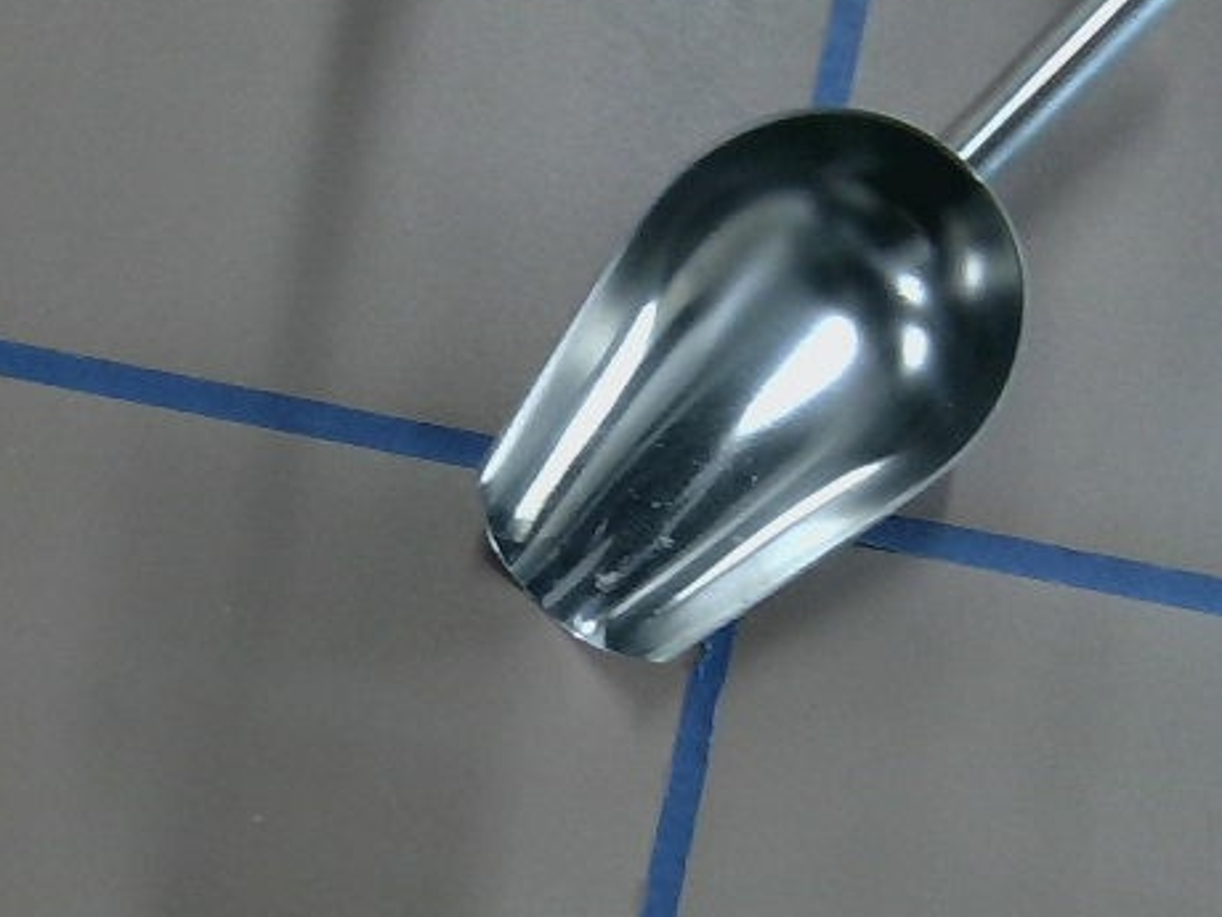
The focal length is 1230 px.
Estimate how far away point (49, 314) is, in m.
0.345
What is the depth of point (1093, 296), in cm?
33.3
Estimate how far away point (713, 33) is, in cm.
33.9
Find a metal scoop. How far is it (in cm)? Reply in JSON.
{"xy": [790, 352], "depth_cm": 31.3}
